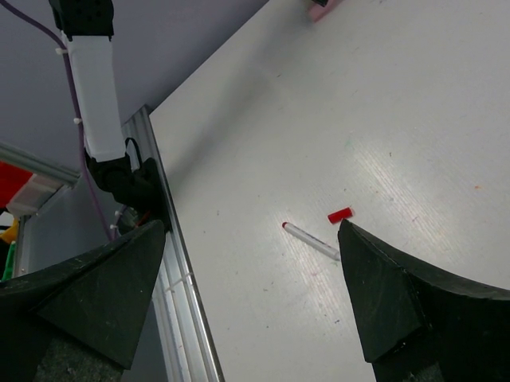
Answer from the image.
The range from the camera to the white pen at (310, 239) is 43 cm.
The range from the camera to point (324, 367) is 37 cm.
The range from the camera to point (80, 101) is 47 cm.
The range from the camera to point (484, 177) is 35 cm.
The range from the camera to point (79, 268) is 9 cm.
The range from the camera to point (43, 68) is 67 cm.
